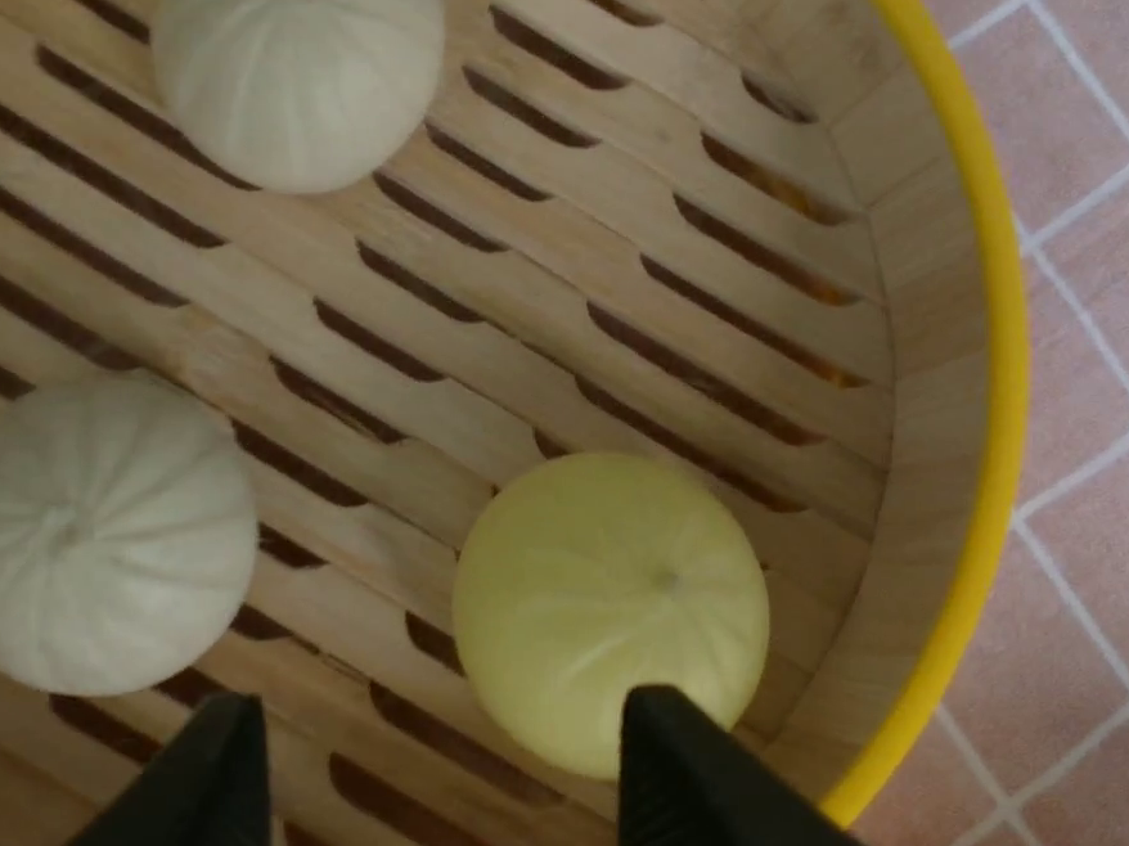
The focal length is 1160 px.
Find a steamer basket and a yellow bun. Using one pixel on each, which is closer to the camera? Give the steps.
Steamer basket: pixel (669, 264), depth ≈ 23.7 cm
Yellow bun: pixel (611, 598), depth ≈ 19.0 cm
Compare the depths: 19.0 < 23.7
Closer to the camera: yellow bun
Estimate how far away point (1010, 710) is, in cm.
25.5
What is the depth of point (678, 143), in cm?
24.0
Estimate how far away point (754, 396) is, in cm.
23.4
